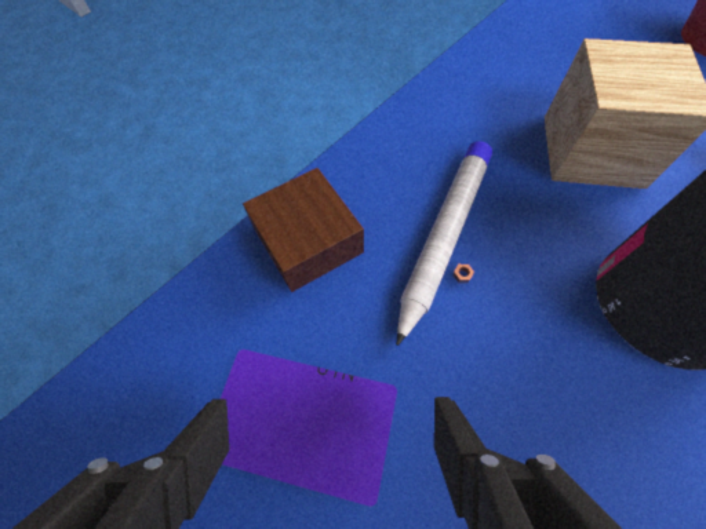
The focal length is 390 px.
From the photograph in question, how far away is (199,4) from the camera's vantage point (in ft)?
6.101

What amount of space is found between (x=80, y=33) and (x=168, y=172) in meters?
1.012

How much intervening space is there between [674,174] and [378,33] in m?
1.749

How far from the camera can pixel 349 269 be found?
230 millimetres

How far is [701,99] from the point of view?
20.5cm

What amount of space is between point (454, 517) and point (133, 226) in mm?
1367

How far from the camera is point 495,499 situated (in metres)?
0.091

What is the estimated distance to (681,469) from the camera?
17.9 cm

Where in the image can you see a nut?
(464, 269)

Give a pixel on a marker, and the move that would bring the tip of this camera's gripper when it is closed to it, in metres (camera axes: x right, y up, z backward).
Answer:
(443, 239), offset (0.059, 0.074, -0.072)

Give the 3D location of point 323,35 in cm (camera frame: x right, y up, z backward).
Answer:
(-13.0, 101.0, -172.5)

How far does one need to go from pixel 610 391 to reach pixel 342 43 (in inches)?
71.72

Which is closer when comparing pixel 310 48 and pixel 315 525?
pixel 315 525

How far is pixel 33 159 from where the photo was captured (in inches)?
56.36

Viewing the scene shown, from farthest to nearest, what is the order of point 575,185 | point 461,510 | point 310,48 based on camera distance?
point 310,48
point 575,185
point 461,510

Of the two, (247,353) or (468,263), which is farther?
(468,263)

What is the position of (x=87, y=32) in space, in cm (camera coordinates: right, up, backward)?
(-120.6, 105.6, -178.2)

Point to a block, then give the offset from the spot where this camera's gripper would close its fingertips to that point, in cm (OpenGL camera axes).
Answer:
[305, 227], offset (-1.7, 8.0, -6.4)

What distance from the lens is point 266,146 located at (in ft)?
4.686

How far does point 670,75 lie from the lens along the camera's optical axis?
21.4 cm

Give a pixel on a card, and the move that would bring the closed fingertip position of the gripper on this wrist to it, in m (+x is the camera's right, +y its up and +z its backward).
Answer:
[308, 426], offset (-0.014, -0.019, -0.043)
